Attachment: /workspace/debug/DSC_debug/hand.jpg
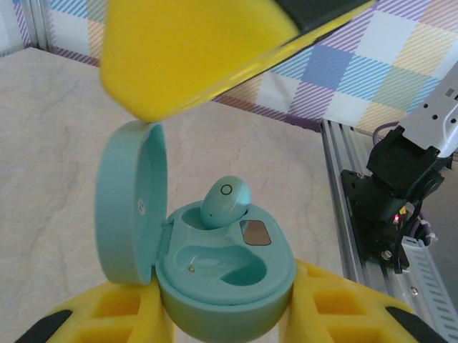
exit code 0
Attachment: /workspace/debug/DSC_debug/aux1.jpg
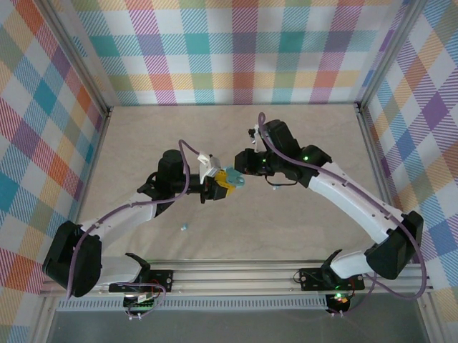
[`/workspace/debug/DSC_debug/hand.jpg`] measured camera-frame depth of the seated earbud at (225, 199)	9.3 cm.
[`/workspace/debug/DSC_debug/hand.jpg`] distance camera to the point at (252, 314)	6.3 cm.
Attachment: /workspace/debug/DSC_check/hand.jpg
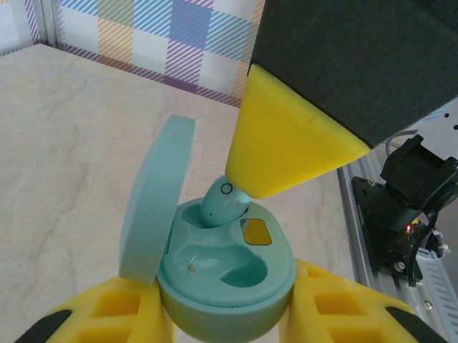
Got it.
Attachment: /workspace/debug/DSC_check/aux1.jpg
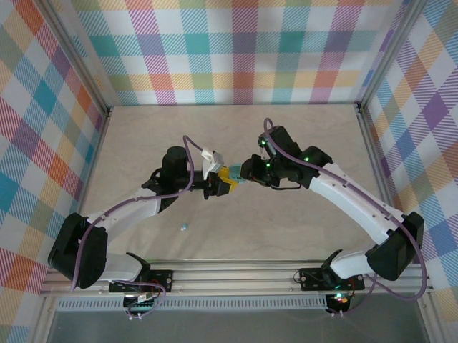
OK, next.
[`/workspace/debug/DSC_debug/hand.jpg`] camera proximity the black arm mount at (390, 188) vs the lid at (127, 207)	The lid.
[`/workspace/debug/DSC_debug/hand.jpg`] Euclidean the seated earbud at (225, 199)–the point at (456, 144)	36.6 cm.
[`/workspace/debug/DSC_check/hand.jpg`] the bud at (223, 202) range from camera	9.3 cm.
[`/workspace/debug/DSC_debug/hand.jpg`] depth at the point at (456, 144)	33.1 cm.
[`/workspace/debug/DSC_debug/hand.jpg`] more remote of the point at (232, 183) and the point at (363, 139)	The point at (363, 139).
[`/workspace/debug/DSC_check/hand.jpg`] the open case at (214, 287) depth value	6.6 cm.
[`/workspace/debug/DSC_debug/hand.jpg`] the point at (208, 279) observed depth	6.8 cm.
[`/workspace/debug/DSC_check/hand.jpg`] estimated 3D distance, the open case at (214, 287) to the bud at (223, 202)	3.3 cm.
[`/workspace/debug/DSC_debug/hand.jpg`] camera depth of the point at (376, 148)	39.1 cm.
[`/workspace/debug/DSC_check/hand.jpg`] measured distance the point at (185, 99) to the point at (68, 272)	42.7 cm.
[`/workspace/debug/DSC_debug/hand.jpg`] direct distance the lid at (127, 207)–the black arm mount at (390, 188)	42.7 cm.
